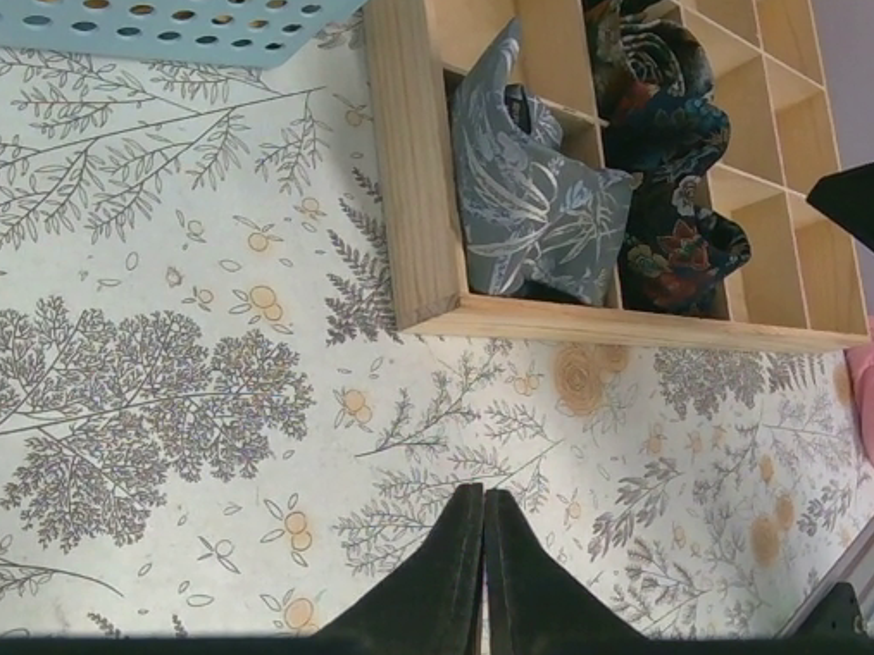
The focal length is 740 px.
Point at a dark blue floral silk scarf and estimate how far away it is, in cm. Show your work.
Position in the image: (664, 138)
Opposite edges: (605, 157), (728, 140)
Size in pixels = sqrt((728 - 605)^2 + (157 - 140)^2) = 124 px
Real size ≈ 6.7 cm
Depth = focal length * real size / size in pixels = 740 * 6.7 / 124 = 40.0 cm
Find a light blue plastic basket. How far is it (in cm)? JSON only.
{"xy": [223, 23], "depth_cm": 28.0}
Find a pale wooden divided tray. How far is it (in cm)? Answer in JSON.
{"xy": [792, 304], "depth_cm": 55.0}
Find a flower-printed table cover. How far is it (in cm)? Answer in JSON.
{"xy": [116, 431], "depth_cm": 26.7}
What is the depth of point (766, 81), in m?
0.562
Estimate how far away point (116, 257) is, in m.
0.276
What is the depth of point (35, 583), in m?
0.243
